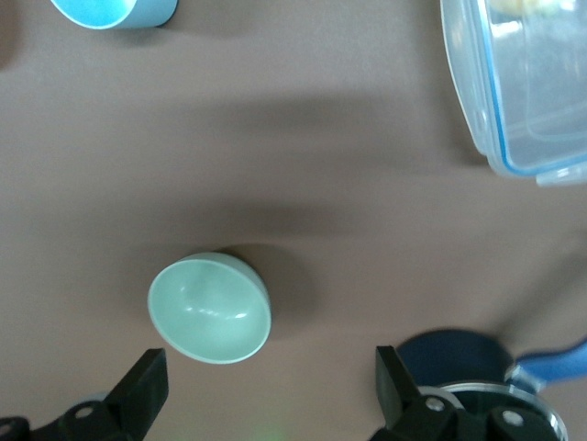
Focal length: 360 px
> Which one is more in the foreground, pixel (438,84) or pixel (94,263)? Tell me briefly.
Should be pixel (438,84).
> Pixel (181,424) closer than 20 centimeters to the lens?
No.
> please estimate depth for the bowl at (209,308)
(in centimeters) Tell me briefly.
Somewhere near 44 centimeters.
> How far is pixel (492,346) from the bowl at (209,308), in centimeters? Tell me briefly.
Close to 33 centimeters.
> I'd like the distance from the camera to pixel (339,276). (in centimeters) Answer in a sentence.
Its depth is about 40 centimeters.
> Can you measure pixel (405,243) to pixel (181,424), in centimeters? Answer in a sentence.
The distance is about 44 centimeters.
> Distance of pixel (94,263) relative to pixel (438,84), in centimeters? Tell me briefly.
Roughly 44 centimeters in a straight line.
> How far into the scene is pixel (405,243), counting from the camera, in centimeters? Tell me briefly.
Estimated at 38 centimeters.
